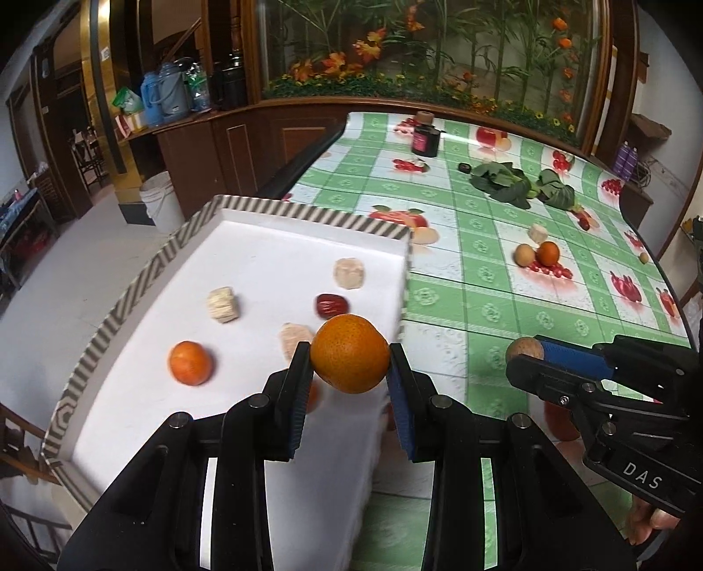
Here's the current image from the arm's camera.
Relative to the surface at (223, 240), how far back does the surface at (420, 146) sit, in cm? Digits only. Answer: 20.2
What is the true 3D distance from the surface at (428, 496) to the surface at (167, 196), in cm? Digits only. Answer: 190.3
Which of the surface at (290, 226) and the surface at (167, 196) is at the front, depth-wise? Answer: surface at (290, 226)
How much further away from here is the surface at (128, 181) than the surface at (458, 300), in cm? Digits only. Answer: 115.4
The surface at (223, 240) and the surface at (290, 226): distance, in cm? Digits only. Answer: 7.8
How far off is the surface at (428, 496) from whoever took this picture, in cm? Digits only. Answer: 13.3
